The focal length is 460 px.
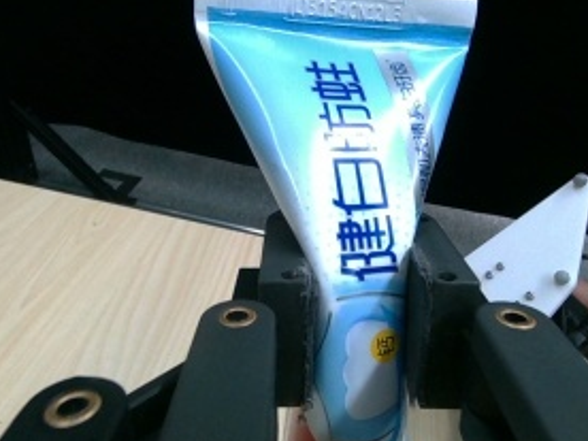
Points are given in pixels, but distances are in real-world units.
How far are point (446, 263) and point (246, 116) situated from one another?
4.7cm

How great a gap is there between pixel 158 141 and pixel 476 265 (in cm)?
126.8

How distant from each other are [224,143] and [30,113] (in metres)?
0.55

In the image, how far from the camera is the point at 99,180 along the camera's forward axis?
4.501 feet

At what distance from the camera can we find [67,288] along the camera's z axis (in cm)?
34.9

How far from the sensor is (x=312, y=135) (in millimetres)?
90

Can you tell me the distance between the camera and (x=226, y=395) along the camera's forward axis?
56 millimetres

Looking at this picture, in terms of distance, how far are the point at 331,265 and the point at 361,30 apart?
5.0cm

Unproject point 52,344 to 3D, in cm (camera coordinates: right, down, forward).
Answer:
(-16.0, 8.2, 31.1)

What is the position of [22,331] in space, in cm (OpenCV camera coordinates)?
(-18.2, 7.4, 31.6)

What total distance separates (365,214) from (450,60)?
41 millimetres

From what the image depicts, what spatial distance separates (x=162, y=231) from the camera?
0.41 m

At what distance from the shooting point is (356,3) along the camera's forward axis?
9.4cm

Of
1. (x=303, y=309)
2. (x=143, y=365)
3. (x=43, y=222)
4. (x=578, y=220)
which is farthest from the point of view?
(x=43, y=222)

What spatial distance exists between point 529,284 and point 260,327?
0.637 feet

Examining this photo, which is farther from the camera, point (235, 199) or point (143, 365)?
point (235, 199)

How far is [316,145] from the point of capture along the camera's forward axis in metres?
0.09

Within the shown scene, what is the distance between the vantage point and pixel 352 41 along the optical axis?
0.315 ft

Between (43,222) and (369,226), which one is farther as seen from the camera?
(43,222)

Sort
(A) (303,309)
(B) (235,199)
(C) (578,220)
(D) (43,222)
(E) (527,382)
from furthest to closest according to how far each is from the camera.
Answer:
1. (B) (235,199)
2. (D) (43,222)
3. (C) (578,220)
4. (A) (303,309)
5. (E) (527,382)

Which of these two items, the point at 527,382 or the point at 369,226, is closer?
the point at 527,382

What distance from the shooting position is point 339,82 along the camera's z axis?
0.09 m

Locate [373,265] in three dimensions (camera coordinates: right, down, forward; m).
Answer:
(0.015, 0.008, 0.088)
